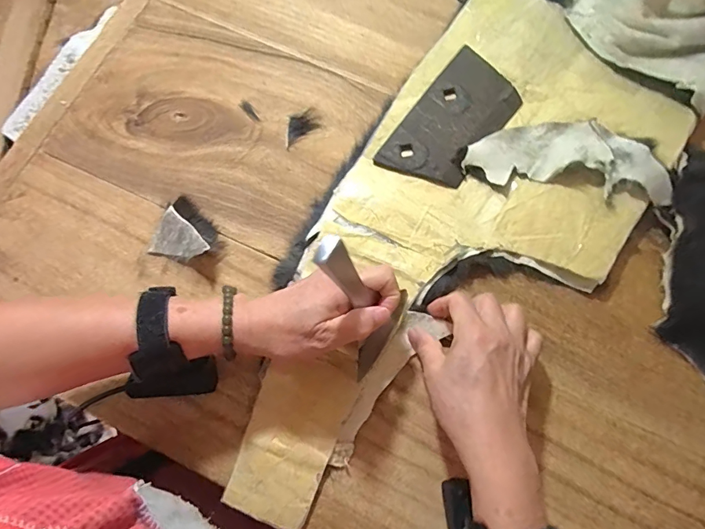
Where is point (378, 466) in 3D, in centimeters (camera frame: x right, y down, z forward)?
(2.3, 17.8, 36.9)

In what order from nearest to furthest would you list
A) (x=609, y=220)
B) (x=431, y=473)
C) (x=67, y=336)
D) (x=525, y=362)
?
(x=67, y=336)
(x=525, y=362)
(x=431, y=473)
(x=609, y=220)

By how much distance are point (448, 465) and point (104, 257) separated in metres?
0.385

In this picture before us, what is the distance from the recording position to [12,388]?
11.03 inches

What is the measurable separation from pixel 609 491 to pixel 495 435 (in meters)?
0.163

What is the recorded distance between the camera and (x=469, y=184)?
1.427 feet

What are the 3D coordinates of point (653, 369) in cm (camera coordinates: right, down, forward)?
(28.0, 9.8, 38.9)

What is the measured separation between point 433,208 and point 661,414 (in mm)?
280

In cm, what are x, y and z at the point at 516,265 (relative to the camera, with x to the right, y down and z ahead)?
(16.1, 0.1, 41.0)

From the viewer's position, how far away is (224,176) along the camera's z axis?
446mm

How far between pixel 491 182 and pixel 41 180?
0.472 meters

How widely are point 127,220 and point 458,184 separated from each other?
1.137 ft

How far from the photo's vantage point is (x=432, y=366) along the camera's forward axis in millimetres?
336

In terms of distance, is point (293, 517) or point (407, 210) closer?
point (293, 517)

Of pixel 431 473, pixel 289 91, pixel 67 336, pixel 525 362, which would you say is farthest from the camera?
pixel 289 91

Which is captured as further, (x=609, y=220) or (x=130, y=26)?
(x=130, y=26)

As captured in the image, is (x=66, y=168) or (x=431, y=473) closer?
(x=431, y=473)

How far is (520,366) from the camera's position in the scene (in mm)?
326

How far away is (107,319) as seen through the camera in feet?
0.996

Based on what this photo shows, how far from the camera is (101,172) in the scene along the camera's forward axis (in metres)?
0.445

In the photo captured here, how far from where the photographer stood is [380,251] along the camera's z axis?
0.409 metres

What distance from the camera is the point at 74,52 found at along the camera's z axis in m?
0.504

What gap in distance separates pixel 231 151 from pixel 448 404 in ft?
1.102
